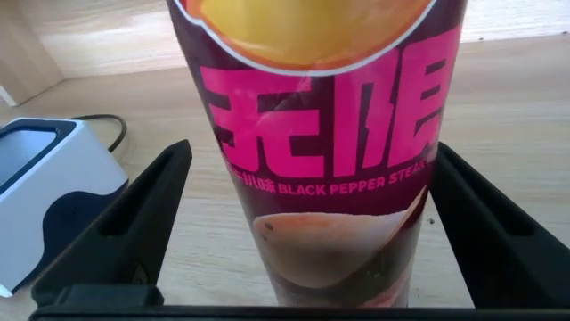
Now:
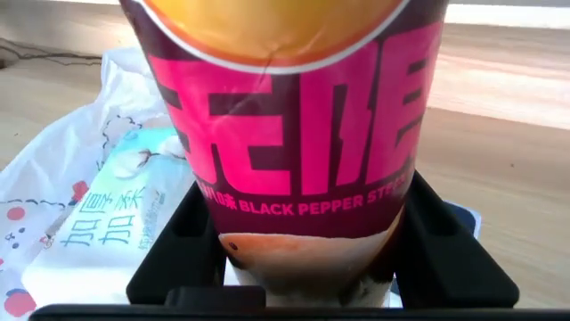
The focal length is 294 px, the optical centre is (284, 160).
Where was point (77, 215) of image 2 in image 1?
out of view
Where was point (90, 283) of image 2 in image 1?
out of view
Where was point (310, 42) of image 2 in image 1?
moved
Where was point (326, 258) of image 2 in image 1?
moved
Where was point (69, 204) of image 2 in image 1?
out of view
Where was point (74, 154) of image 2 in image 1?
out of view
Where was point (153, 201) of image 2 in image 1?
out of view
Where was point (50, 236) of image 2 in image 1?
out of view
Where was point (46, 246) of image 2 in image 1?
out of view
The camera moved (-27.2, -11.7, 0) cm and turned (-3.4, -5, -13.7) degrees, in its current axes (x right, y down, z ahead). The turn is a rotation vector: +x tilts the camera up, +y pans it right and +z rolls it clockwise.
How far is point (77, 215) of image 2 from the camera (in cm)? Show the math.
Match in image 1: out of view, so can't triangulate
Estimated depth ≈ 23.8 cm
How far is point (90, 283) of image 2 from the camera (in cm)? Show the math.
Match in image 1: out of view, so can't triangulate
Estimated depth ≈ 20.2 cm
